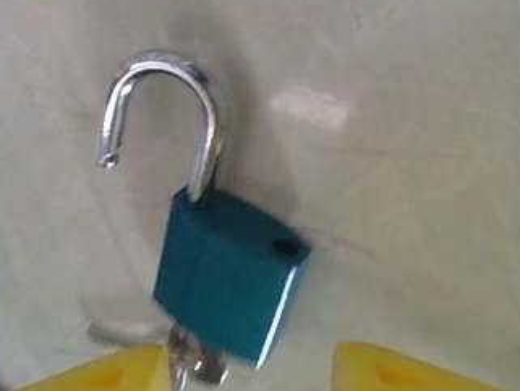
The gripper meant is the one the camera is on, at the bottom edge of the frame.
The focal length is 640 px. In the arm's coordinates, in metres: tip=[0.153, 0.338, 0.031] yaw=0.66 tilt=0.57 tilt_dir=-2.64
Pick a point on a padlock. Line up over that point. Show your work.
Padlock: pixel (234, 260)
Where the gripper would land: (303, 313)
Gap right in the image ≈ -0.010 m
Gap up in the image ≈ 0.010 m
Image right, in the arm's axes = (cos(yaw), sin(yaw)) = (cos(0.66), sin(0.66)) = (0.790, 0.613)
Image up, in the arm's axes = (-sin(yaw), cos(yaw)) = (-0.613, 0.790)
Move = gap right * image right + gap up * image up = -0.010 * (0.790, 0.613) + 0.010 * (-0.613, 0.790) = (-0.014, 0.002) m
Target = tip + move = (0.153, 0.338) + (-0.014, 0.002) = (0.139, 0.340) m
Length of the move = sqrt((-0.014)^2 + 0.002^2) = 0.014 m
Lined up to begin with (within 0.02 m)? 0.014 < 0.02, so yes
